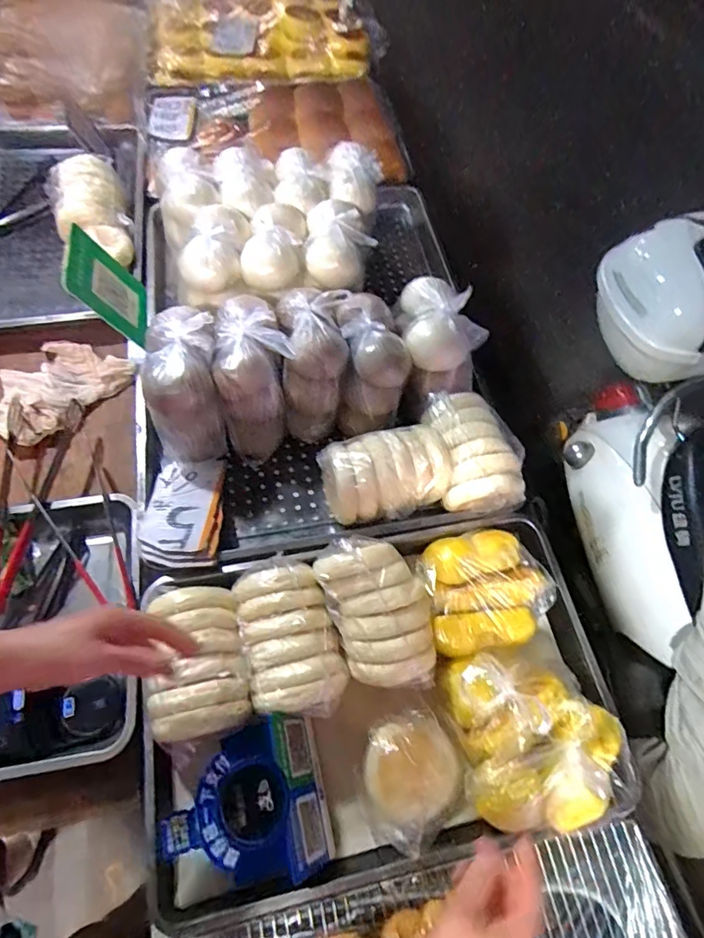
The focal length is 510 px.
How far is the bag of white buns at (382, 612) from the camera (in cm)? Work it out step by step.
Endpoints: (354, 537), (408, 687)
Actual size ≈ 20.7 cm
Size in pixels = √((408 − 354)² + (687 − 537)²) = 159 px
Distance from the camera = focal length × actual size / size in pixels = 510 × 20.7 / 159 = 66.4 cm
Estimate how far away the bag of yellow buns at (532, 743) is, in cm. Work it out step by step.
Endpoints: (457, 736), (625, 737)
Actual size ≈ 19.5 cm
Size in pixels = √((625 − 457)² + (737 − 736)²) = 168 px
Distance from the camera = focal length × actual size / size in pixels = 510 × 19.5 / 168 = 59.2 cm
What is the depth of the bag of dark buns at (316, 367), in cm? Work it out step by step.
Endpoints: (311, 288), (311, 443)
Actual size ≈ 24.4 cm
Size in pixels = 443 − 288 = 155 px
Distance from the camera = focal length × actual size / size in pixels = 510 × 24.4 / 155 = 80.3 cm
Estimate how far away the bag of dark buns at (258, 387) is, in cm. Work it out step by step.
Endpoints: (257, 297), (244, 459)
Actual size ≈ 24.6 cm
Size in pixels = √((257 − 244)² + (459 − 297)²) = 163 px
Distance from the camera = focal length × actual size / size in pixels = 510 × 24.6 / 163 = 77.0 cm
